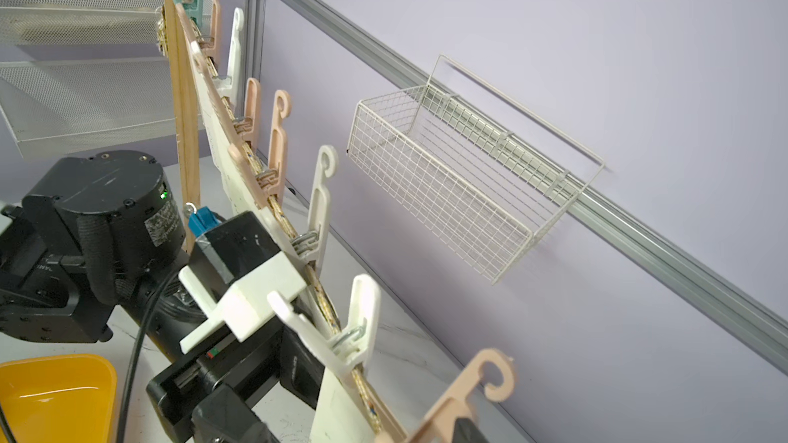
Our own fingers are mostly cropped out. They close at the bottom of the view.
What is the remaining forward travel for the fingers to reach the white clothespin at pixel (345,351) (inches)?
1.6
